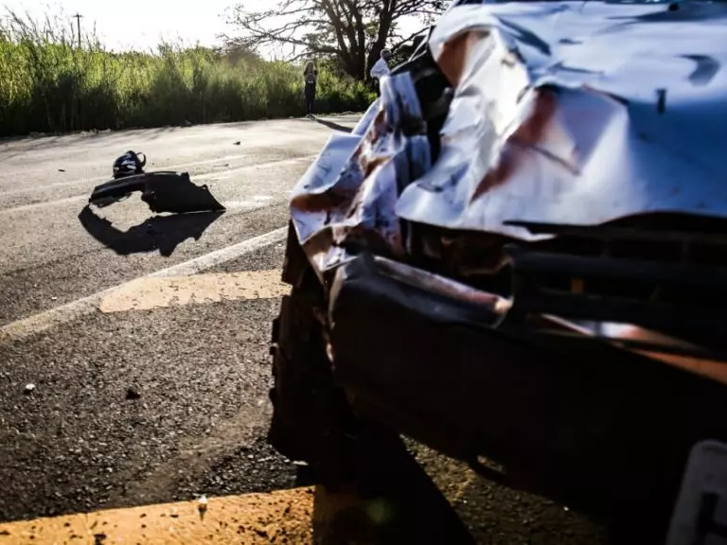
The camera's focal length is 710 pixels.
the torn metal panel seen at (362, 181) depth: 1.84 meters
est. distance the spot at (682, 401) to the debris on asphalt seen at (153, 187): 3.90 meters
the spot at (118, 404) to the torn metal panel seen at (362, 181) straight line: 1.21 meters
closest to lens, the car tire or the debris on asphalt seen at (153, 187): The car tire
